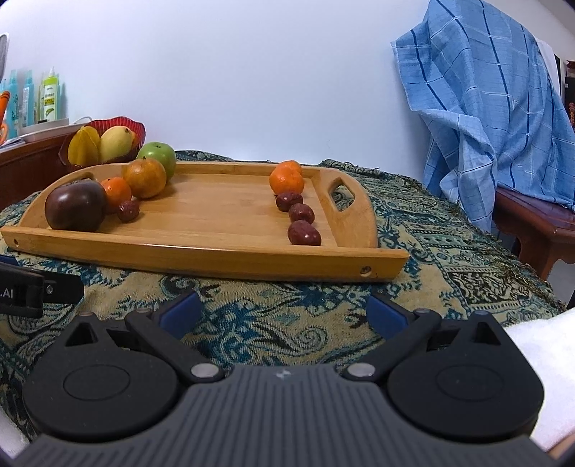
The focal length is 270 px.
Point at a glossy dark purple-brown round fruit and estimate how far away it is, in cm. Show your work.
Location: (302, 232)
Edges: (287, 231), (319, 233)
Size in the image = √((319 - 287)² + (233 - 231)²) = 32 px
Physical size ≈ 2.5 cm
Distance from the camera = focal length · physical size / size in the image = 270 · 2.5 / 32 = 21.1 cm
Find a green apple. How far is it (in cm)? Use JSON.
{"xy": [158, 151], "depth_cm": 31.5}
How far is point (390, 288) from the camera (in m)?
0.186
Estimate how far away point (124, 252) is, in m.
0.170
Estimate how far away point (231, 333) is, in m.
0.144
